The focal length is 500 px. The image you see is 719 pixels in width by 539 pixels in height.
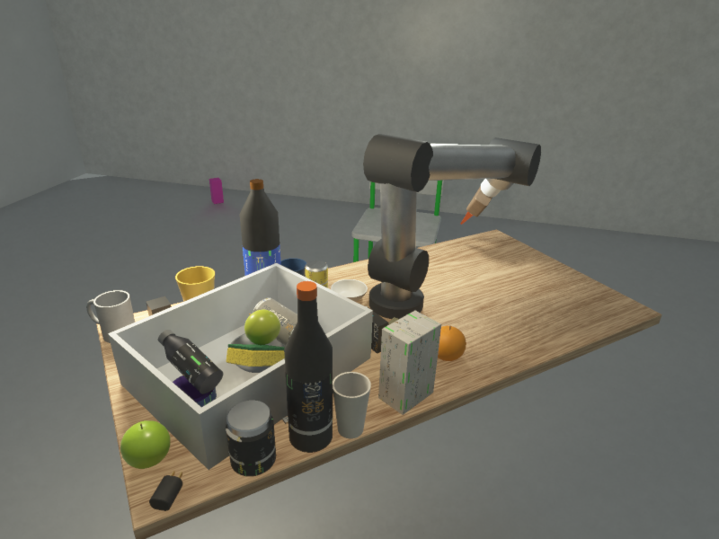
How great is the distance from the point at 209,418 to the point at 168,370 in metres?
0.29

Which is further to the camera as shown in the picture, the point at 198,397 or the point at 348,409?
the point at 198,397

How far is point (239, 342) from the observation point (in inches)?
41.54

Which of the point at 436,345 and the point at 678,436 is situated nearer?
the point at 436,345

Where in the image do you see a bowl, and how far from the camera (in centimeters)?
[350, 288], 131.7 centimeters

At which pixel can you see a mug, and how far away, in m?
(111,314), 1.068 m

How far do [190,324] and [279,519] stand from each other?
0.96m

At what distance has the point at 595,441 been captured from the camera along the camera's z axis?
2023 millimetres

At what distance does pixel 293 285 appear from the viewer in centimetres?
116.2

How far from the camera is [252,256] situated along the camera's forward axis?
3.851 ft

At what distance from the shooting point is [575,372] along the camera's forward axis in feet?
7.89

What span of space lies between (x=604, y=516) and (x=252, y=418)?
1508 mm

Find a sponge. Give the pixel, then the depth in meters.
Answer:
(254,355), 0.883 meters

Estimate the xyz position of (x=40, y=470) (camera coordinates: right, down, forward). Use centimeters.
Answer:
(-115.9, 73.1, 183.6)

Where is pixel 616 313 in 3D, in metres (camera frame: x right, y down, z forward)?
(0.639, 0.111, 1.258)

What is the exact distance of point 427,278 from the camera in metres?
1.40

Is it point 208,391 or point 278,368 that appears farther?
point 208,391

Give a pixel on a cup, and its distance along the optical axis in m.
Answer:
(350, 405), 0.831 m

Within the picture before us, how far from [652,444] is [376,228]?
5.189 ft

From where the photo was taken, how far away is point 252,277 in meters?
1.14

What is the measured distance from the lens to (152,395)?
87.7cm
